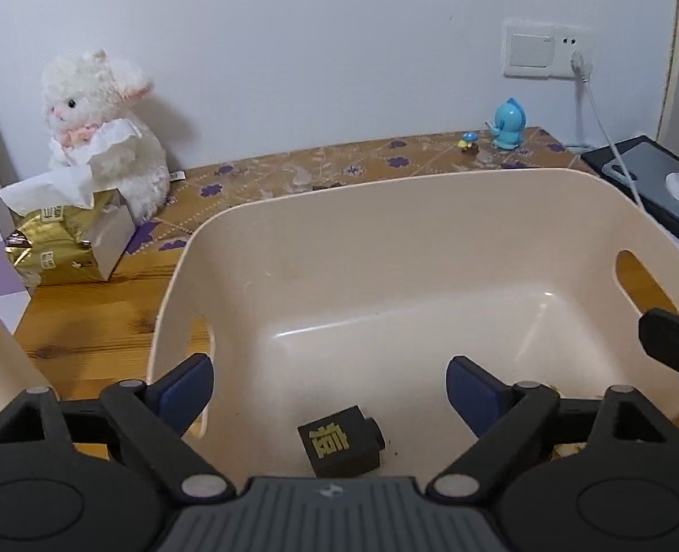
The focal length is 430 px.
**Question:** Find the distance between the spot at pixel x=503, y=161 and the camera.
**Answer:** 0.530 metres.

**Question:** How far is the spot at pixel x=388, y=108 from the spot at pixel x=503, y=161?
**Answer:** 0.179 metres.

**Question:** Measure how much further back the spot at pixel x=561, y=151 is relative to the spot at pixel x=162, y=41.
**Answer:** 0.088 metres.

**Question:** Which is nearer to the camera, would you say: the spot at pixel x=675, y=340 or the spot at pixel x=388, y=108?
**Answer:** The spot at pixel x=675, y=340.

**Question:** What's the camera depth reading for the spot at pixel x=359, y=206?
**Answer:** 0.284 metres.

